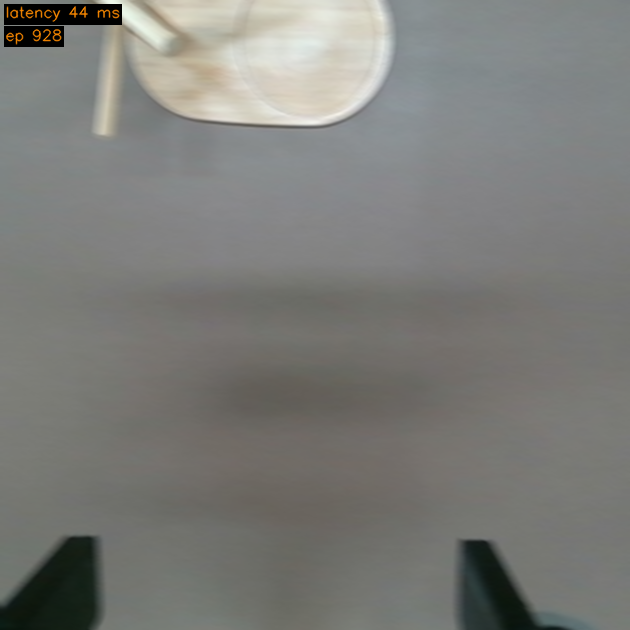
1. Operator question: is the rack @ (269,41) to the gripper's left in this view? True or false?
True
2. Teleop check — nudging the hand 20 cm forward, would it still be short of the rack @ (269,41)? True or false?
True
